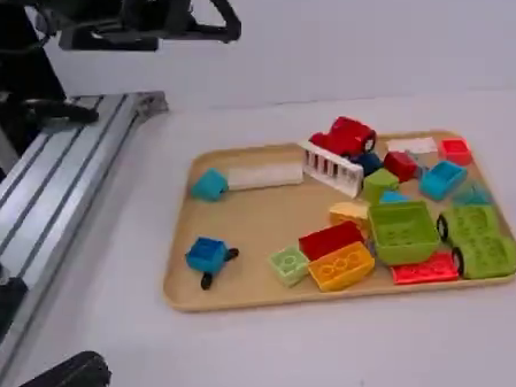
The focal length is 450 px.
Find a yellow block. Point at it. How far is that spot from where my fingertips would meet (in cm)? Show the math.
Where the fingertips would meet: pixel (324, 374), depth ≈ 9.5 cm
Yellow block: pixel (340, 268), depth ≈ 45.9 cm
Forward = object depth − fingertip depth = 45.9 − 9.5 = 36.4 cm
Right of the fingertips ≈ 1.9 cm
Down from the fingertips ≈ 2.4 cm
Distance = √(forward² + right² + down²) = √(36.4² + 1.9² + 2.4²) = 36.5 cm
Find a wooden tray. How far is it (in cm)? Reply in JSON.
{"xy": [256, 221], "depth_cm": 54.4}
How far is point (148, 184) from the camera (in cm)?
61.6
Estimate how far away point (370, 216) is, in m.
0.481
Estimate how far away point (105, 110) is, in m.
0.698
